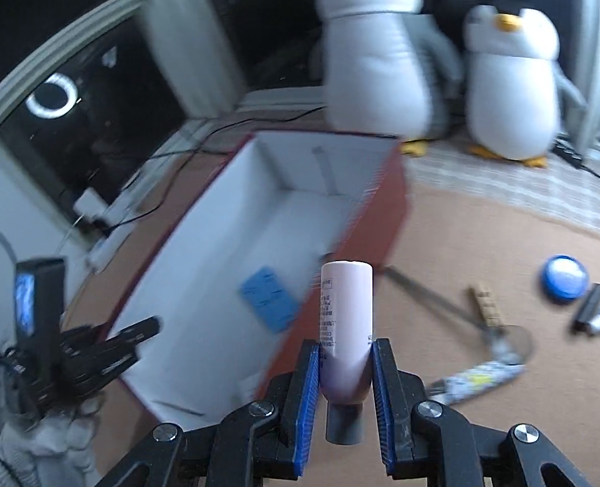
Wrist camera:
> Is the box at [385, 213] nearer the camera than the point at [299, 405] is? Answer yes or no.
No.
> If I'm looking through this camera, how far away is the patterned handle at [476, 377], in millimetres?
Roughly 208 mm.
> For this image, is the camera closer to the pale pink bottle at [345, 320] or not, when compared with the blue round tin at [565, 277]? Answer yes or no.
Yes.
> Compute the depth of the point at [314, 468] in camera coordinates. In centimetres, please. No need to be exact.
Roughly 22 cm.
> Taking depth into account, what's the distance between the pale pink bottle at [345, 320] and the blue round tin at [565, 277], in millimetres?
Roughly 256 mm.
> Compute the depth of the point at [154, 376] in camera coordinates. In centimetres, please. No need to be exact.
Roughly 32 cm.
